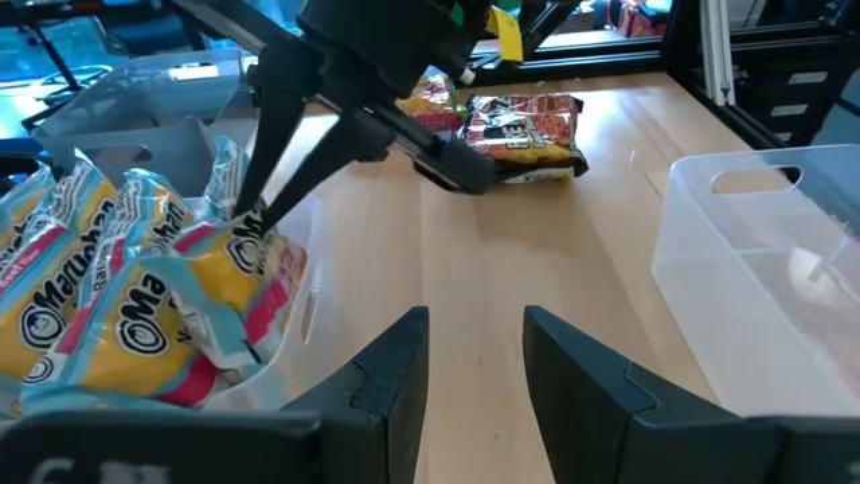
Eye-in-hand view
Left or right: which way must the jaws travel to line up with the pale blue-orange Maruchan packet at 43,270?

left

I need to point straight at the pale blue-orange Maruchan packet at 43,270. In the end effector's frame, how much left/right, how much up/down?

left: 18.8 cm, down: 2.2 cm

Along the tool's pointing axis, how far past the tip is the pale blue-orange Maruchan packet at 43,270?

8.4 cm

